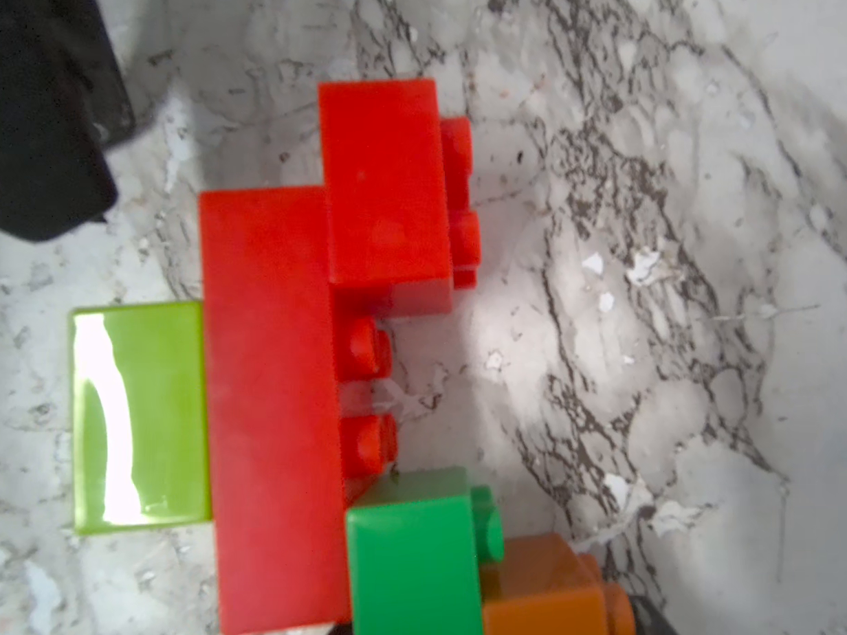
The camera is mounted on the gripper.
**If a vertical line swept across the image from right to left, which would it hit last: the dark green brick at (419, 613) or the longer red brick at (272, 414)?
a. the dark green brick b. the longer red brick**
b

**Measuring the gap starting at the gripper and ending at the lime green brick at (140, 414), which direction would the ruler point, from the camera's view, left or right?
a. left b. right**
a

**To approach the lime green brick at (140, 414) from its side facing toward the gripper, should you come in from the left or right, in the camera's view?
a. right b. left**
a

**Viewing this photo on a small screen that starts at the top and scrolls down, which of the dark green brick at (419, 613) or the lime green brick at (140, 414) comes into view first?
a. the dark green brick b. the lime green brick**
b

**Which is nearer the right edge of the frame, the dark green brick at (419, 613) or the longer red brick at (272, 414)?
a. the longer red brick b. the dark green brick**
b

